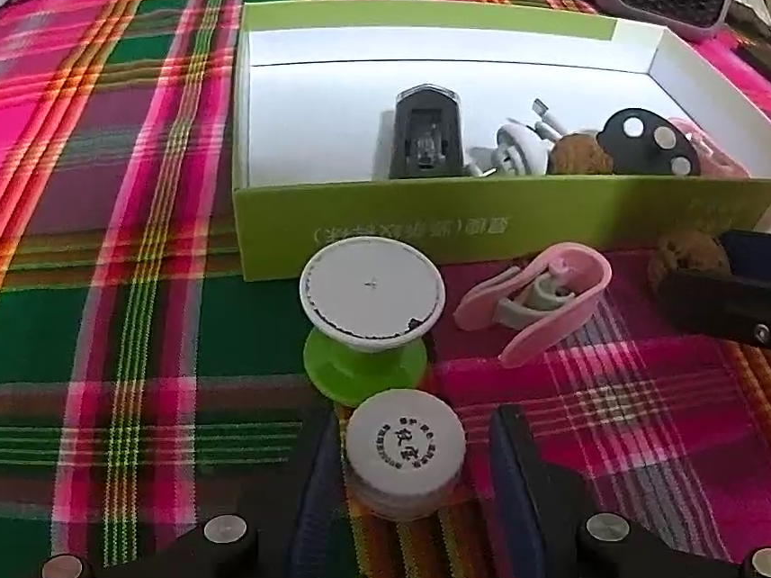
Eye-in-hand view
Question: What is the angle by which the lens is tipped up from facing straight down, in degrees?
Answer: 41

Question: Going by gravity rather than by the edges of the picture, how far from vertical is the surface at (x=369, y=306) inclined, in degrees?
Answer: 89

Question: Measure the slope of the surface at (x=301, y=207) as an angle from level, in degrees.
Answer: 89

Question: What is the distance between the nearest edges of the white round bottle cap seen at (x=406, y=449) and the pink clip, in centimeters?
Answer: 3

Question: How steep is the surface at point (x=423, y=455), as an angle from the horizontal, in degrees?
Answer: 5

